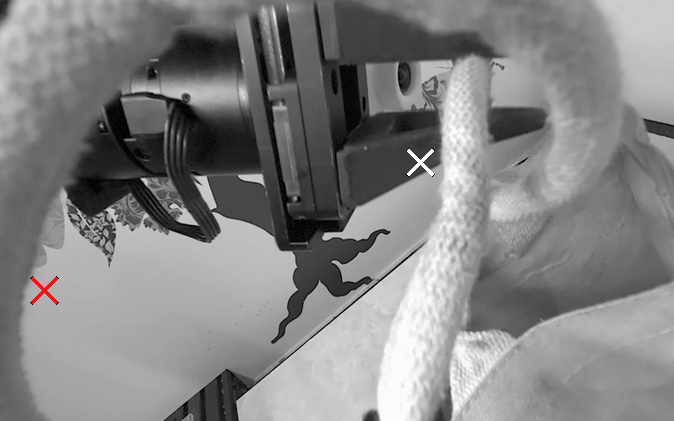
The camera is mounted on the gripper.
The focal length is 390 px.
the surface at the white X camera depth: 0.134 m.
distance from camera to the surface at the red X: 0.540 m.
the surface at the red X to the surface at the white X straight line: 0.561 m.
